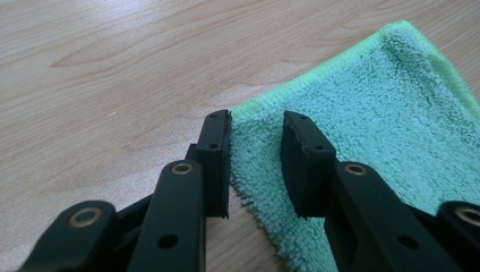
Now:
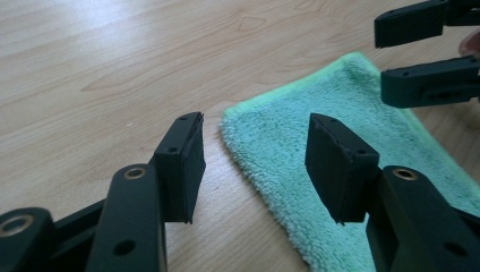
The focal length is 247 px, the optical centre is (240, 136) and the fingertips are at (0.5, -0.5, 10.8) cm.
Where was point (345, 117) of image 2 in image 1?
[386, 116]
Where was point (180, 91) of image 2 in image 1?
[181, 70]
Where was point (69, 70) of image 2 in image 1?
[37, 39]
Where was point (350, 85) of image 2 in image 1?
[392, 70]
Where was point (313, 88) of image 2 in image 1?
[340, 77]
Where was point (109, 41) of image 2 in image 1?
[92, 1]
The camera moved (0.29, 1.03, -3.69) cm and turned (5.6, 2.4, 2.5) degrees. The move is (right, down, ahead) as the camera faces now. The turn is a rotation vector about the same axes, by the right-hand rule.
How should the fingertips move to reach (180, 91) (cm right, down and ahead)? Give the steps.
In image 1: (181, 70)
Lens distortion: small
With the camera's turn undone = (181, 70) rotated by (-5.6, -2.4, -2.5) degrees = (169, 98)
Disparity in x = 169 - 180 = -11 px
Pixels from centre = 169 - 240 = -71 px
Depth = (focal length * move right - pixels from centre * move ahead) / disparity = (247 * 0.29 - (-71) * (-3.69)) / (-11) = (71.63 - 261.99) / (-11) = -190.36 / (-11) = 17.3 cm
Right of the camera = (x - centre x) * depth / focal length = (180 - 240) * 17.3 / 247 = -4.2 cm
Down from the camera = (y - centre y) * depth / focal length = (91 - 136) * 17.3 / 247 = -3.2 cm
From the fingertips = (right, down, depth) - fingertips = (-4.2, -3.2, 17.3) - (0.5, -0.5, 10.8) = (-4.7, -2.7, 6.5) cm
Would closing now pinch that exact spot? no
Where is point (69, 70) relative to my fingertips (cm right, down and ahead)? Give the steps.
In image 1: (37, 39)
Lens distortion: small
With the camera's turn undone = (37, 39) rotated by (-5.6, -2.4, -2.5) degrees = (22, 72)
Disparity in x = 22 - 69 = -47 px
Pixels from centre = 22 - 240 = -218 px
Depth = (focal length * move right - pixels from centre * move ahead) / disparity = (247 * 0.29 - (-218) * (-3.69)) / (-47) = (71.63 - 804.42) / (-47) = -732.79 / (-47) = 15.6 cm
Right of the camera = (x - centre x) * depth / focal length = (69 - 240) * 15.6 / 247 = -10.8 cm
Down from the camera = (y - centre y) * depth / focal length = (70 - 136) * 15.6 / 247 = -4.2 cm
From the fingertips = (right, down, depth) - fingertips = (-10.8, -4.2, 15.6) - (0.5, -0.5, 10.8) = (-11.3, -3.7, 4.8) cm
Would closing now pinch that exact spot? no
